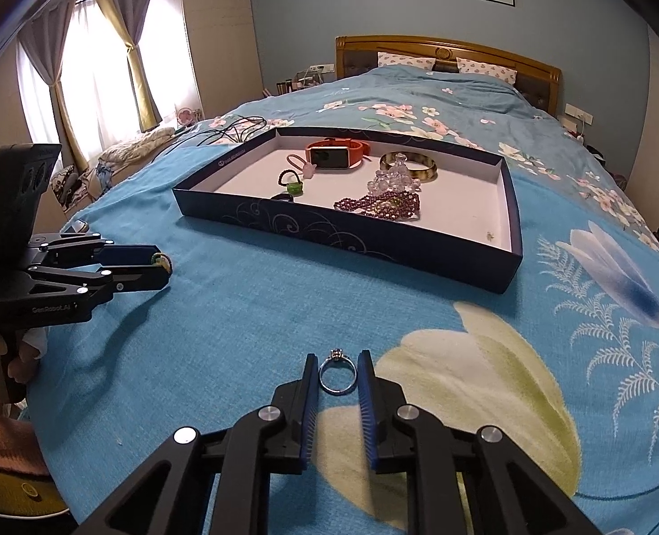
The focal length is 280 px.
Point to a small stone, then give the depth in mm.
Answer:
[338, 379], 122 mm

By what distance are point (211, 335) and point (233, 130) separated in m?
0.95

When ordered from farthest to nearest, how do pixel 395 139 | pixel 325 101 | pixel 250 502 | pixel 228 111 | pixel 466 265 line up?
pixel 228 111 > pixel 325 101 > pixel 395 139 > pixel 466 265 > pixel 250 502

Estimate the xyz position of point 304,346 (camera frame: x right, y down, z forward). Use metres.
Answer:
(-0.013, 0.040, 0.136)

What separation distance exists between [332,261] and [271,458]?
0.438 feet

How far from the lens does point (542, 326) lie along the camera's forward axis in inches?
4.98

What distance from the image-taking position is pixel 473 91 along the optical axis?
125.0cm

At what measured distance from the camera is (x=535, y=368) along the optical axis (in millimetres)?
108

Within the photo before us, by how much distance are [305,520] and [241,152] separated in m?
0.35

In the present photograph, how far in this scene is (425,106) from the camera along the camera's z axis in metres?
0.79

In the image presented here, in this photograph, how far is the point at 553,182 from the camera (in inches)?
17.97

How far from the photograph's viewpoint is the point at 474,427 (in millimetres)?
94

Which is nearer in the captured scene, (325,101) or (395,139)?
(395,139)

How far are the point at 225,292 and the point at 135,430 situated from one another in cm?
10.4

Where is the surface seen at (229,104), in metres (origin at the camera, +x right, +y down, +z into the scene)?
(-0.966, -1.608, 2.222)

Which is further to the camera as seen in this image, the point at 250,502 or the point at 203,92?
the point at 203,92

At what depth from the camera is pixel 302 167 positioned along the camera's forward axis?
11.03 inches

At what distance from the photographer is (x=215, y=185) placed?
0.28 m
